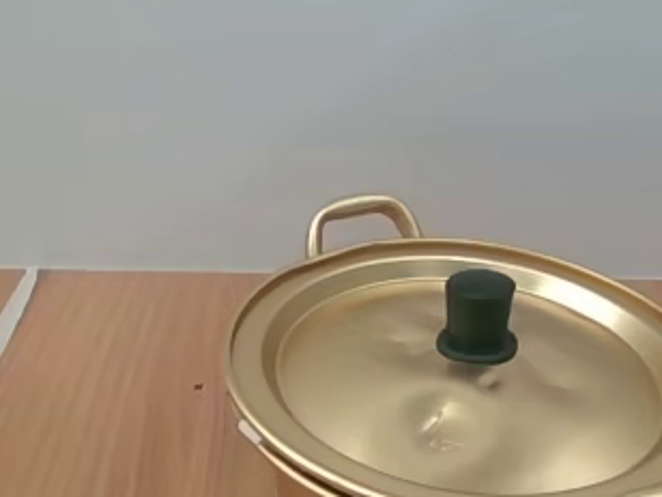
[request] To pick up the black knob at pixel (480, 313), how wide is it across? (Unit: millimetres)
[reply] 21
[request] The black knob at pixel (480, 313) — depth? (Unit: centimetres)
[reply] 27.3
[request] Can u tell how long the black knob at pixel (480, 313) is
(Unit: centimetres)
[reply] 3.2
